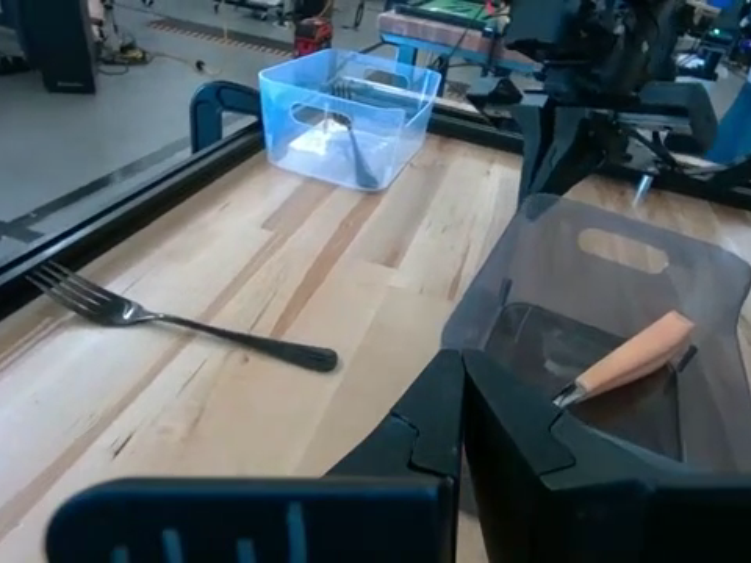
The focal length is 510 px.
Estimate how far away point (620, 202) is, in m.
0.57
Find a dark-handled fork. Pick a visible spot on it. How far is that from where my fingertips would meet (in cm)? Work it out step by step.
Where the fingertips would meet: pixel (463, 374), depth ≈ 11.0 cm
Dark-handled fork: pixel (74, 291), depth ≈ 29.3 cm
Ahead = object depth − fingertip depth = 29.3 − 11.0 = 18.3 cm
Right of the fingertips ≈ -21.0 cm
Down from the fingertips ≈ -1.6 cm
Straight-line distance = √(ahead² + right² + down²) = √(18.3² + (-21.0)² + (-1.6)²) = 27.9 cm
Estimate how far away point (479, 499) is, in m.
0.09
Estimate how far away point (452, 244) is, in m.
0.42
